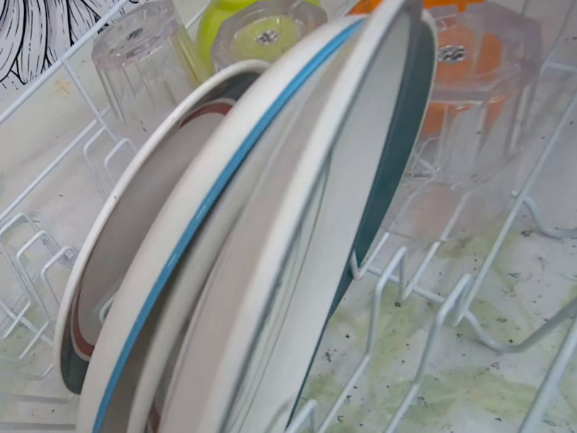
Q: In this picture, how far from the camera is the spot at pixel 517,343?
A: The spot at pixel 517,343 sits about 302 millimeters away.
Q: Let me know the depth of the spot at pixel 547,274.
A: Around 326 millimeters.
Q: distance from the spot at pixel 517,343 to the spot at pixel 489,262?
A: It's about 48 millimeters.
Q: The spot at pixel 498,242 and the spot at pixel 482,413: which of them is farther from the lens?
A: The spot at pixel 498,242 is more distant.
